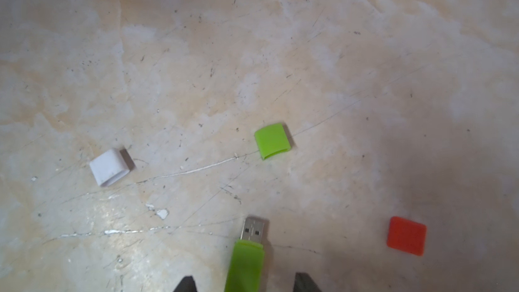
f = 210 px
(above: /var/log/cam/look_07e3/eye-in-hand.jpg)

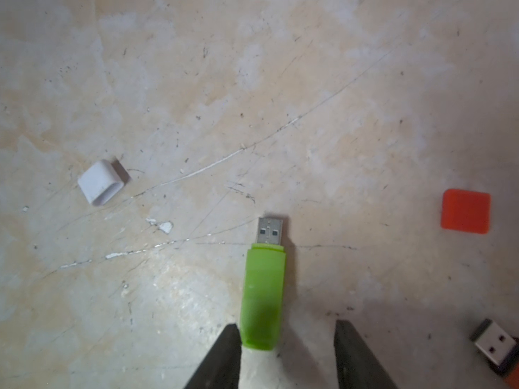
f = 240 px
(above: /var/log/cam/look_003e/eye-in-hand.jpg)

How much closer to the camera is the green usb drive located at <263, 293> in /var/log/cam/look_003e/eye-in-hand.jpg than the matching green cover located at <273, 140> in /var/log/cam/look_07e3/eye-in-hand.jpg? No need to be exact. 2 centimetres
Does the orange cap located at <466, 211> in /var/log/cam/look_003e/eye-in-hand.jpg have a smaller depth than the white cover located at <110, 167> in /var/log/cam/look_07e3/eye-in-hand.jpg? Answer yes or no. yes
